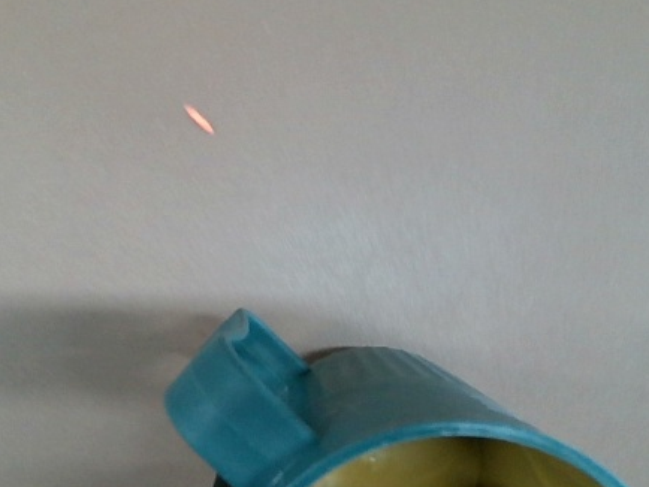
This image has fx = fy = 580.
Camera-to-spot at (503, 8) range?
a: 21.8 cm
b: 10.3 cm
a: 21.8 cm
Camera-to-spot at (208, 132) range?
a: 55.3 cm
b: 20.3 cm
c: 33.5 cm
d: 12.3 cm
b: 20.3 cm
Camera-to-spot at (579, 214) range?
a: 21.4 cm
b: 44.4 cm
a: 21.4 cm
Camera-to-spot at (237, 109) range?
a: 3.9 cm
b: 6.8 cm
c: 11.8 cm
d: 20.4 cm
d: 20.4 cm
